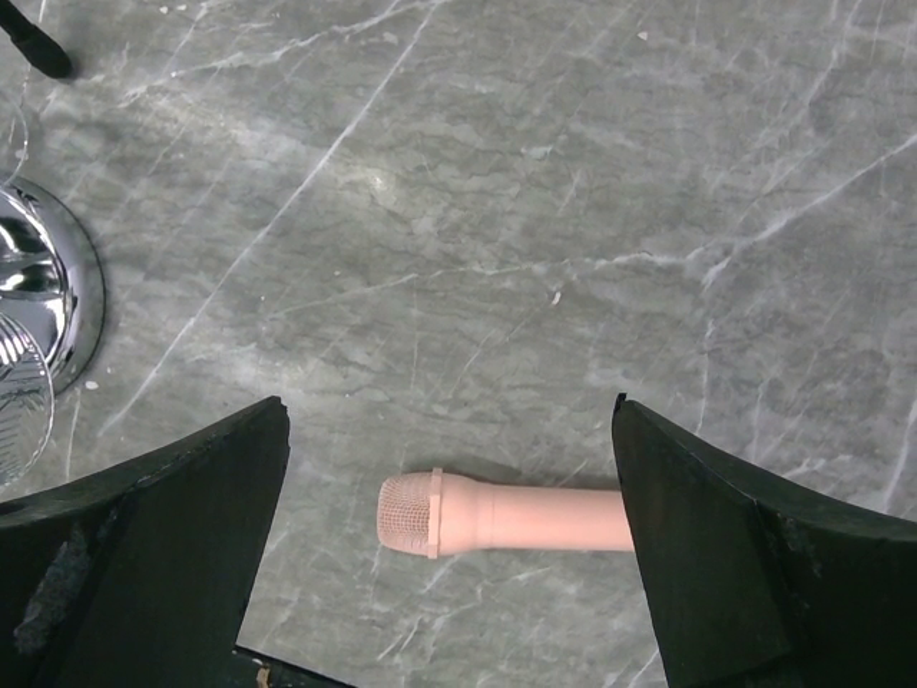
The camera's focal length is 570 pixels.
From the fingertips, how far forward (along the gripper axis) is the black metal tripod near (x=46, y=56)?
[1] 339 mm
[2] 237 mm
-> [2] 237 mm
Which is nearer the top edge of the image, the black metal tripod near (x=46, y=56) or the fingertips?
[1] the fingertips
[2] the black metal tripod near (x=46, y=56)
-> [2] the black metal tripod near (x=46, y=56)
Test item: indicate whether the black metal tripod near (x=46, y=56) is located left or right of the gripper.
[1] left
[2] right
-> [1] left
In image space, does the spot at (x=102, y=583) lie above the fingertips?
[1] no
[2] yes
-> [1] no
